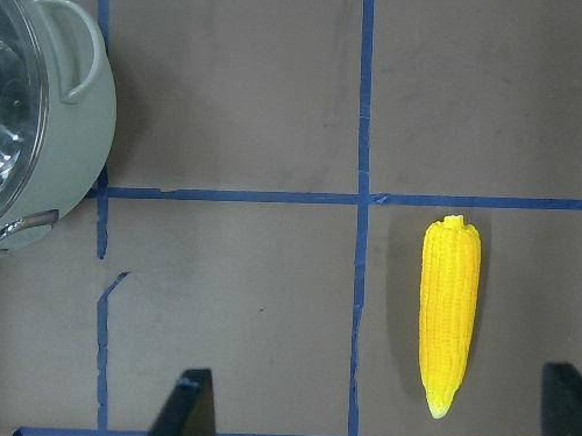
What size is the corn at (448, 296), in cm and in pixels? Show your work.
Physical size ≈ 18.8 cm
Edge pixels: (441, 417), (453, 216)
Size in pixels = √((453 − 441)² + (417 − 216)²) = 201 px
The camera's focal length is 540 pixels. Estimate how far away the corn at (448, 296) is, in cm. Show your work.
Depth = focal length × physical size ÷ size in pixels = 540 × 18.8 ÷ 201 = 50.5 cm
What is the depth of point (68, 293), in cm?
51.1
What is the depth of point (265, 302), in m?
0.512
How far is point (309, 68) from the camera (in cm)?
49.5
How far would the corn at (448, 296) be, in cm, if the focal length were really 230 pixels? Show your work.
Depth = focal length × physical size ÷ size in pixels = 230 × 18.8 ÷ 201 = 21.5 cm
